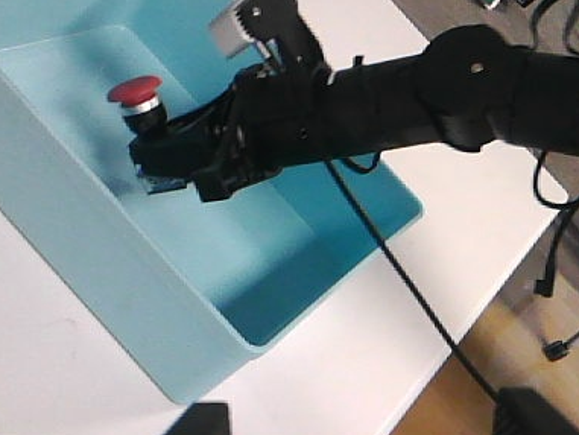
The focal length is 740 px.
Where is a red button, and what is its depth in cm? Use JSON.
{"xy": [140, 88], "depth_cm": 50.4}
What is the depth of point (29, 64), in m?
0.568
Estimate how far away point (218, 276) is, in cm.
57.3
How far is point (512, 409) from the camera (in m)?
0.109
